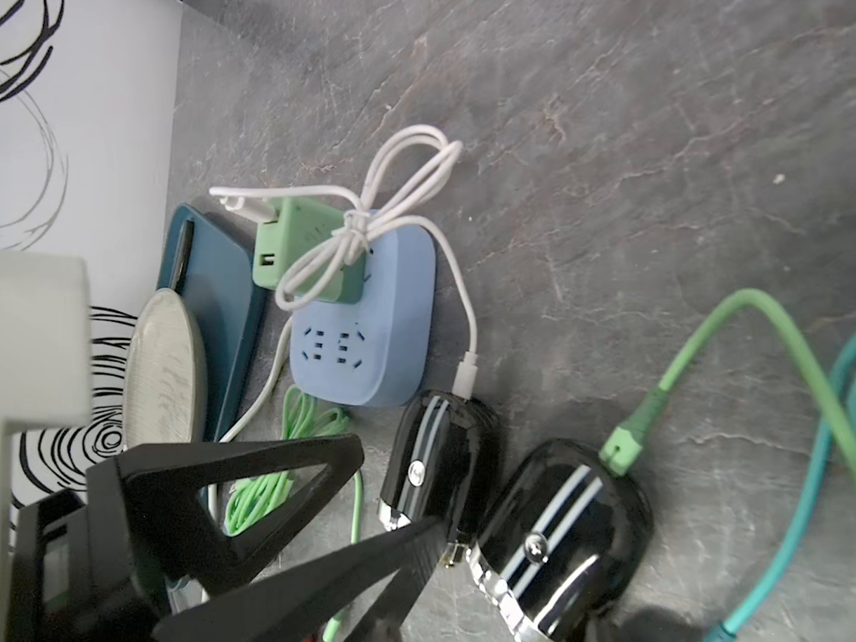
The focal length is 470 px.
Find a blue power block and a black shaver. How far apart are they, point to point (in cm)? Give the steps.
Blue power block: at (360, 346), depth ~ 24.6 cm
Black shaver: at (566, 536), depth ~ 16.2 cm
Offset in the image plane ~ 11.5 cm
Depth offset = 24.6 - 16.2 = 8.4 cm
Total distance = sqrt(offset in the image plane**2 + depth offset**2) = sqrt(11.5**2 + 8.4**2) = 14.2 cm
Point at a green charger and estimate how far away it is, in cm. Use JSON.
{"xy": [308, 220], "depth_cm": 21.6}
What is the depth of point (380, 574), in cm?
13.6
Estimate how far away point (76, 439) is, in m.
0.558
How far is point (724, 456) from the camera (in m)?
0.161
